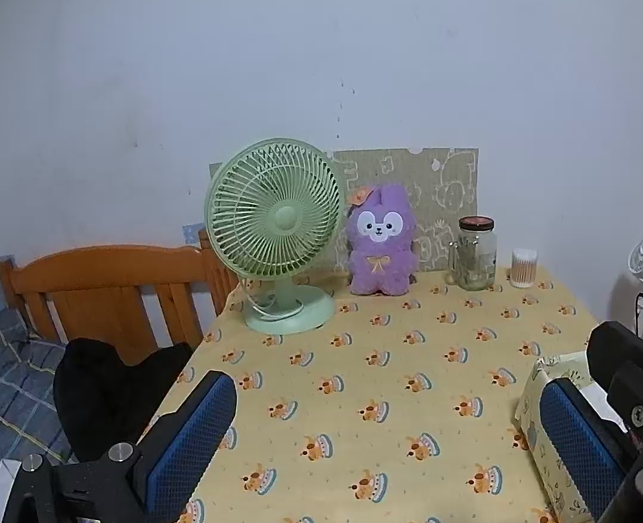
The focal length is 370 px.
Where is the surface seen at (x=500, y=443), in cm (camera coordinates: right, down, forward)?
(18.9, 20.2, 33.4)

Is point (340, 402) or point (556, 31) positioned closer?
point (340, 402)

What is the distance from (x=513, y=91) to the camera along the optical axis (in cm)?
65.7

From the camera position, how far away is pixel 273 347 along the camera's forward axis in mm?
592

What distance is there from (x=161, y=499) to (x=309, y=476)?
1.047 feet

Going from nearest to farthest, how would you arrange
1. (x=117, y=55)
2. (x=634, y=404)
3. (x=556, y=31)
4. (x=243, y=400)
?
1. (x=634, y=404)
2. (x=243, y=400)
3. (x=556, y=31)
4. (x=117, y=55)

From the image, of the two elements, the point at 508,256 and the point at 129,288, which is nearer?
the point at 508,256

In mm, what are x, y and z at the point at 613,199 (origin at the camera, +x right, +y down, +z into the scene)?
(719, -164, 698)

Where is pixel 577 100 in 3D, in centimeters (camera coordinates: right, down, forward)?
(56.9, -38.5, 63.6)

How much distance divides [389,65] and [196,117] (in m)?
0.432

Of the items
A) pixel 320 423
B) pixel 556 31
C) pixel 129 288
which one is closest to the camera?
pixel 320 423

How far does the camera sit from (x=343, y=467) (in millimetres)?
346

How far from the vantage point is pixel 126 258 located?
85.6cm

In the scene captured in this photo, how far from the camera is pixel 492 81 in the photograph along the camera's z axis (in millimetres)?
658

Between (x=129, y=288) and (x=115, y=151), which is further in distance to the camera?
(x=129, y=288)

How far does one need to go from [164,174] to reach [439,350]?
70.3 cm

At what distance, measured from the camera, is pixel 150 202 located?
32.51 inches

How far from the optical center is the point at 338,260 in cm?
83.3

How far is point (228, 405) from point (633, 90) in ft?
3.407

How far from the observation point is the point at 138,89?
736 millimetres

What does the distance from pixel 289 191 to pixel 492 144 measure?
1.566ft

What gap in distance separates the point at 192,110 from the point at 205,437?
0.800m

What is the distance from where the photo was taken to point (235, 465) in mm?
359
